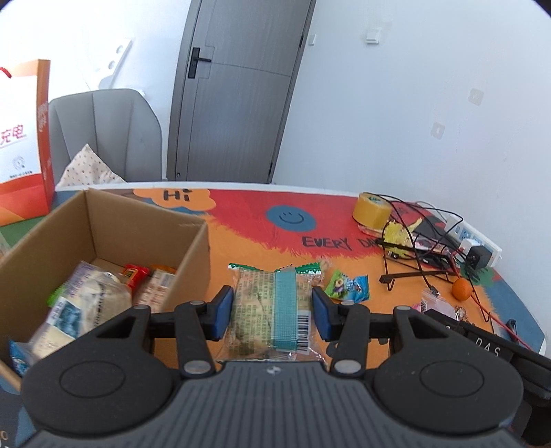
farther one between point <311, 117> and point <129, 143>	point <311, 117>
distant one of point <381, 105>, point <337, 135>	point <337, 135>
farther one between point <167, 300> and point <312, 174>	point <312, 174>
depth of point <306, 168>	1.60 m
spatial distance point <312, 174> to point <337, 135>	0.33 m
